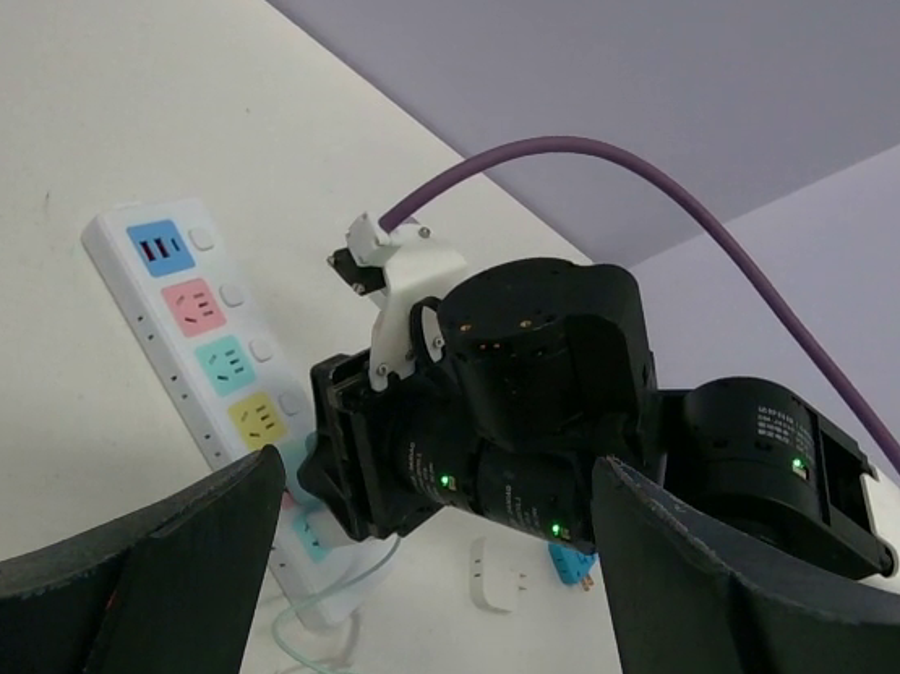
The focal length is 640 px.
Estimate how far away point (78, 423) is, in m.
0.359
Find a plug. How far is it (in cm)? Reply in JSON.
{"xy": [571, 566], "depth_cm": 67.3}
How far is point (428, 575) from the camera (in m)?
0.533
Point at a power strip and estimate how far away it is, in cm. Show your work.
Position in the image: (193, 315)
Opposite edges: (131, 206), (347, 577)
Span in pixels = √((347 − 131)² + (577 − 206)²) = 429 px
True span ≈ 28.0 cm
Depth = focal length × true span ÷ span in pixels = 640 × 28.0 ÷ 429 = 41.8 cm
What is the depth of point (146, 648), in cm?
8.7
